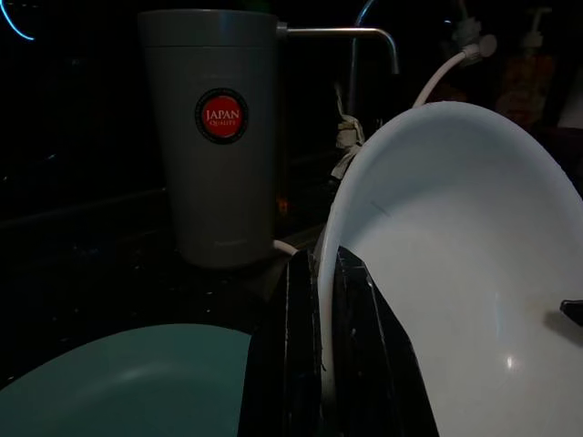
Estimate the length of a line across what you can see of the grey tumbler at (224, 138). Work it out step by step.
True size ≈ 11.1 cm
Edge pixels: (159, 138), (274, 138)
Size in pixels = 274 - 159 = 115 px
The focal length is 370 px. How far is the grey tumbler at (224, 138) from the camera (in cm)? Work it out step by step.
Depth = focal length · true size / size in pixels = 370 · 11.1 / 115 = 35.7 cm
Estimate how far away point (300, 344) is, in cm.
6.9
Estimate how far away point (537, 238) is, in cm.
14.7
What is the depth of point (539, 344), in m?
0.142
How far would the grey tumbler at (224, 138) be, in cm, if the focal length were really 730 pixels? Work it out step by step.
Depth = focal length · true size / size in pixels = 730 · 11.1 / 115 = 70.5 cm
